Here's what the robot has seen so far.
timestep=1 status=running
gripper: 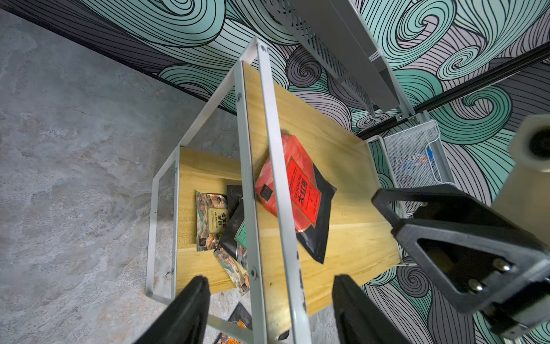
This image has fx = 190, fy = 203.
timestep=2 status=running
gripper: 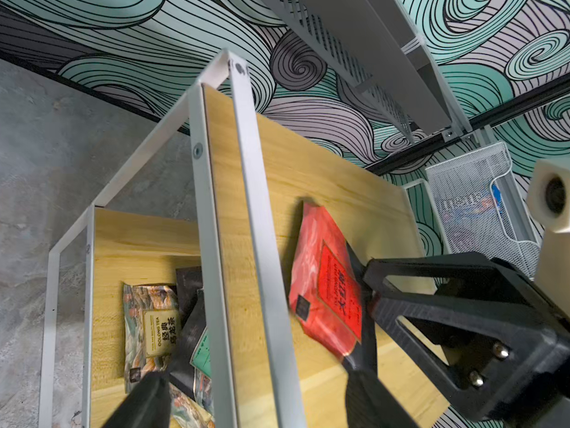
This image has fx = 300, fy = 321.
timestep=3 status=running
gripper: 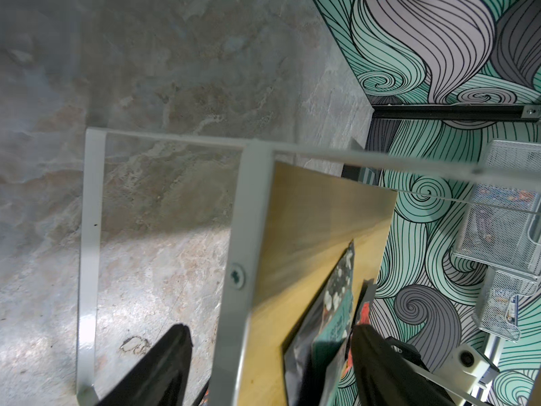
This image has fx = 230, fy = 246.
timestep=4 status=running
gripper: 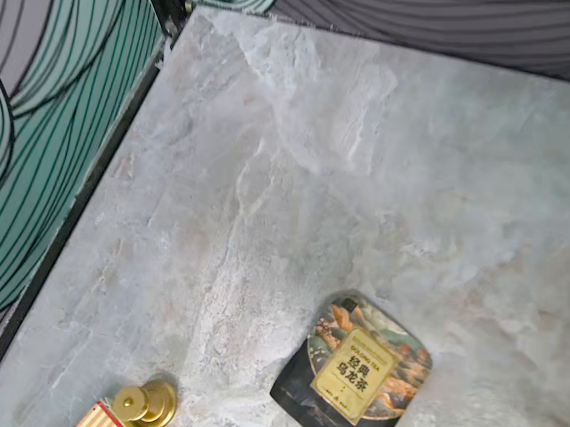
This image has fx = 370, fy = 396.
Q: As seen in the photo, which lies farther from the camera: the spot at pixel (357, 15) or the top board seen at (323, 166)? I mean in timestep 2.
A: Farther: the spot at pixel (357, 15)
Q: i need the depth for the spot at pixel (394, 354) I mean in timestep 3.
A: Somewhere near 0.074 meters.
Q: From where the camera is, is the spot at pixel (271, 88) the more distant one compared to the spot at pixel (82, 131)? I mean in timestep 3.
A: Yes
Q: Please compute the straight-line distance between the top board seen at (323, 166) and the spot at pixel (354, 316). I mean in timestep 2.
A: About 0.101 meters, straight-line.
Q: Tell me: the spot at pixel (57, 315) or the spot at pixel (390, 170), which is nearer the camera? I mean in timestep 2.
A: The closer one is the spot at pixel (57, 315).
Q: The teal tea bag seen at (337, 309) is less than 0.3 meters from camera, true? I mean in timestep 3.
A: Yes
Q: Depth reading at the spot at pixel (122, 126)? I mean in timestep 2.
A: 0.480 meters or so.
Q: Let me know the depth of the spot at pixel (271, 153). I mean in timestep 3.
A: 0.065 meters.
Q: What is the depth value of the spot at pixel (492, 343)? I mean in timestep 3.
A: About 0.576 meters from the camera.
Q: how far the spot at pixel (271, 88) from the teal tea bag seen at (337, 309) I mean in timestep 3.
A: The distance is about 0.265 meters.
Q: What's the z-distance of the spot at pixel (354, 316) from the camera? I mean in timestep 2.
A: I'd estimate 0.191 meters.
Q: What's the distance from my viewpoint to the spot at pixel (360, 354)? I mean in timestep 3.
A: It's about 0.086 meters away.
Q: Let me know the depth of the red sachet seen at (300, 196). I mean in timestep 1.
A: I'd estimate 0.163 meters.
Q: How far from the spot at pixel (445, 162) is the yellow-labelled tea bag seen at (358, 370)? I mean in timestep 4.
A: That's roughly 0.180 meters.
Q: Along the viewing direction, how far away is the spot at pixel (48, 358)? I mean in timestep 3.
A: Close to 0.166 meters.
